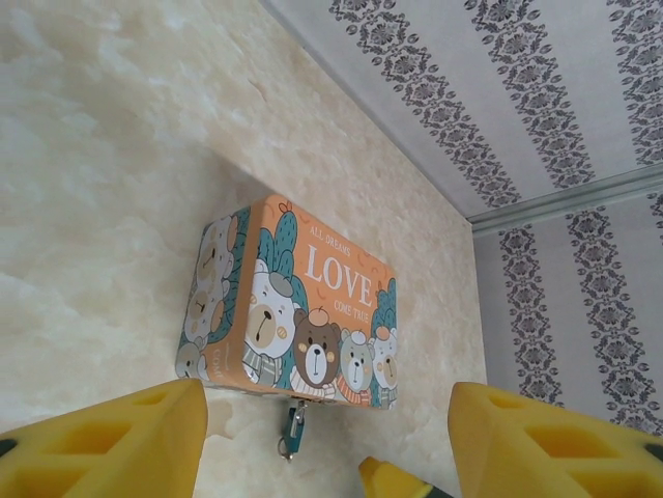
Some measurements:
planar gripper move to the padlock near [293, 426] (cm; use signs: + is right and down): (-2.7, +19.8)
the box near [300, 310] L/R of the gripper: left
